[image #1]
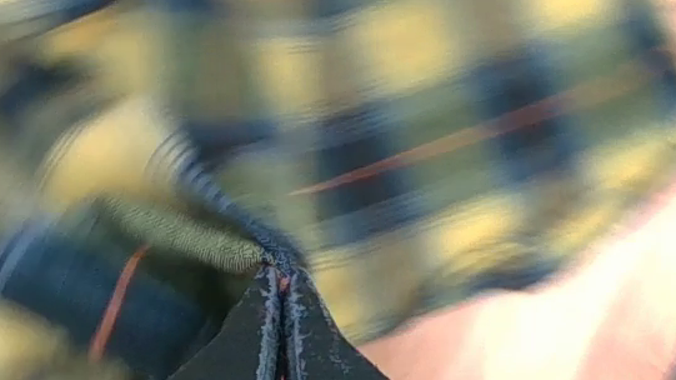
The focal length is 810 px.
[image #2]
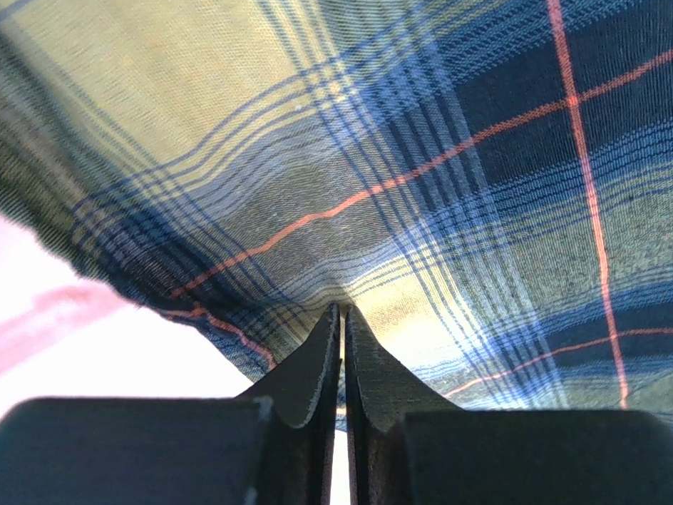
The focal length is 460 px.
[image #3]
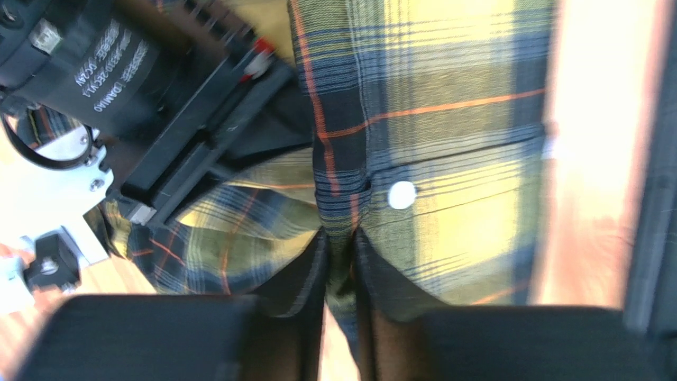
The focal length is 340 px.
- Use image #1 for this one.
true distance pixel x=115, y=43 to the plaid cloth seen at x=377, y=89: 0.162 metres
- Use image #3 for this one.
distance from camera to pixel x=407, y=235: 0.177 metres
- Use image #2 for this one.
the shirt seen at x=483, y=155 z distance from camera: 0.114 metres
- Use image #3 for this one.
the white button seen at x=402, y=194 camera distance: 0.170 metres
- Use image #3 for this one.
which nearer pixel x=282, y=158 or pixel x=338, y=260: pixel x=338, y=260
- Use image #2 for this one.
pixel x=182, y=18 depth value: 0.091 metres
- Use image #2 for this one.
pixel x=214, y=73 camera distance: 0.100 metres
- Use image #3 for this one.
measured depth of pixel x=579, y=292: 0.280 metres
